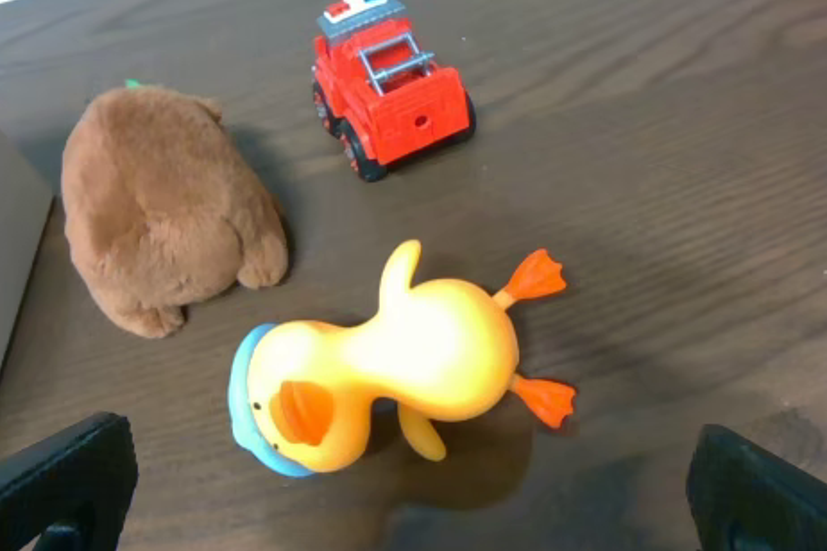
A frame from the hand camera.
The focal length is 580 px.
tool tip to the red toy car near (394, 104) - 19 centimeters
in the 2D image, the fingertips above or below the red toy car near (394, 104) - below
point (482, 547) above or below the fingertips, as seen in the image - below
